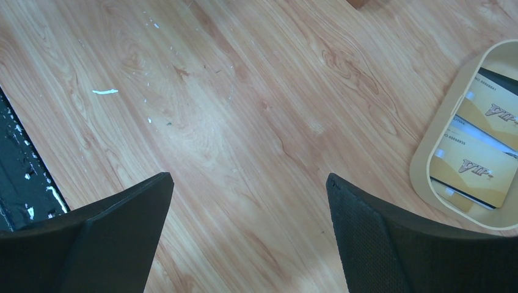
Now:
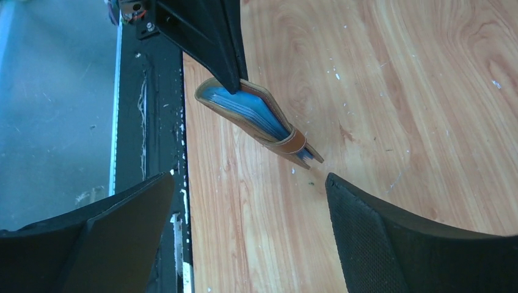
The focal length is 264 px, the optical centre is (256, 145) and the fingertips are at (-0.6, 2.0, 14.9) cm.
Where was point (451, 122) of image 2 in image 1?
[252, 34]
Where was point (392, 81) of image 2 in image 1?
[201, 16]
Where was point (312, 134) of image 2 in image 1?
[154, 83]
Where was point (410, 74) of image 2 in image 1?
[212, 6]
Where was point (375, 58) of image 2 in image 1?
[181, 1]
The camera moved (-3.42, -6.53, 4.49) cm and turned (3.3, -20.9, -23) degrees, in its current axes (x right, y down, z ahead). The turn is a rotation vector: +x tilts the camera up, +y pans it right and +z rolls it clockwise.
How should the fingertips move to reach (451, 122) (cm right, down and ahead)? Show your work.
Match in image 1: (252, 34)
Lens distortion: small
Corrected for the turn = (252, 34) rotated by (-3.3, 20.9, 23) degrees = (394, 70)
Parallax in x = 394 - 451 = -57 px
Pixels from centre = 394 - 256 = 138 px
Depth = (focal length × move right - pixels from centre × move ahead) / parallax = (264 × (-3.42) - 138 × 4.49) / (-57) = (-902.88 - 619.62) / (-57) = -1522.5 / (-57) = 26.7 cm
Right of the camera ≈ 19.9 cm
Down from the camera ≈ -2.3 cm
Offset = (right, down, depth) - fingertips = (19.9, -2.3, 26.7) - (-0.6, 2.0, 14.9) = (20.5, -4.3, 11.8) cm
If I closed now, would that point be between the fingertips? no
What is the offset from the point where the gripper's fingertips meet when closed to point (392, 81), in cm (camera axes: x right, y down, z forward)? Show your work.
Match in image 1: (201, 16)
Lens distortion: small
Corrected for the turn = (201, 16) rotated by (-3.3, 20.9, 23) degrees = (348, 39)
Parallax in x = 348 - 392 = -44 px
Pixels from centre = 348 - 256 = 92 px
Depth = (focal length × move right - pixels from centre × move ahead) / parallax = (264 × (-3.42) - 92 × 4.49) / (-44) = (-902.88 - 413.08) / (-44) = -1315.96 / (-44) = 29.9 cm
Right of the camera = (x - centre x) × depth / focal length = (392 - 256) × 29.9 / 264 = 15.4 cm
Down from the camera = (y - centre y) × depth / focal length = (81 - 145) × 29.9 / 264 = -7.2 cm
Offset = (right, down, depth) - fingertips = (15.4, -7.2, 29.9) - (-0.6, 2.0, 14.9) = (16.0, -9.2, 15.0) cm
If I closed now, would that point be between the fingertips? no
